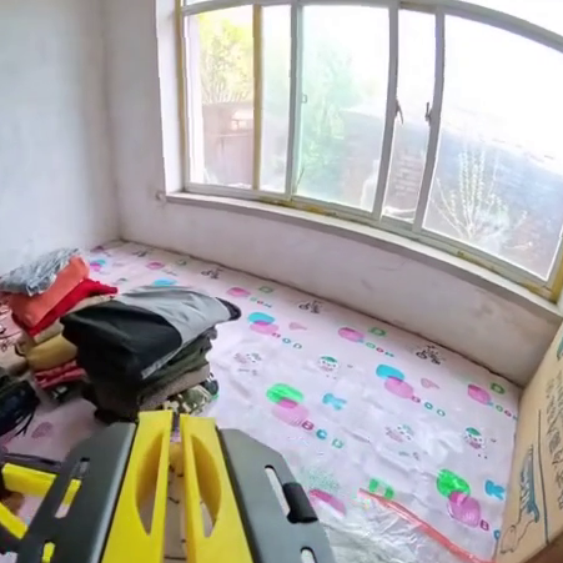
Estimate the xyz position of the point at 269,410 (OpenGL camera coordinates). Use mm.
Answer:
(-35, -478, -1279)

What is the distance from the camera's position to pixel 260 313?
200.7 cm

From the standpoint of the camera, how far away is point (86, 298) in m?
1.224

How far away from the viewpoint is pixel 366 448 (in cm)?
118.1

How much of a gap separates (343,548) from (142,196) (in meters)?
2.788

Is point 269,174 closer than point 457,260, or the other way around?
point 457,260

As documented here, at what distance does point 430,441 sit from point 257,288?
1401 millimetres

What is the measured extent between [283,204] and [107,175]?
1.505 meters

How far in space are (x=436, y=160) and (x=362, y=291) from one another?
89.5cm

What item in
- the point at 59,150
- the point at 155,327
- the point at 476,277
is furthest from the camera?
the point at 59,150

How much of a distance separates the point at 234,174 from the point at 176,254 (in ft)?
2.543

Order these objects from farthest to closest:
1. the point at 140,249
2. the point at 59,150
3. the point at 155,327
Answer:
1. the point at 140,249
2. the point at 59,150
3. the point at 155,327

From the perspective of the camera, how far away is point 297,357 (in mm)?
1653

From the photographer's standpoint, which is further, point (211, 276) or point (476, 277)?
point (211, 276)

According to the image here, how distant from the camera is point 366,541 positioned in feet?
2.673

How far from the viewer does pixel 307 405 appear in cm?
134.9

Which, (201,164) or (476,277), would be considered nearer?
(476,277)

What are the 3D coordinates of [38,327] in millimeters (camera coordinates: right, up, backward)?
(-871, -117, -1068)

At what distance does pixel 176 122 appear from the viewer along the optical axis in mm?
2596

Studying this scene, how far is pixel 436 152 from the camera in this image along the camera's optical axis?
198.0 centimetres

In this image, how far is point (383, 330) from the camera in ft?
6.789

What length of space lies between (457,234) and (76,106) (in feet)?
8.893

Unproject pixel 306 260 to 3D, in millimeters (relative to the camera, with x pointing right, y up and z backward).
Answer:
(160, 137, -2320)
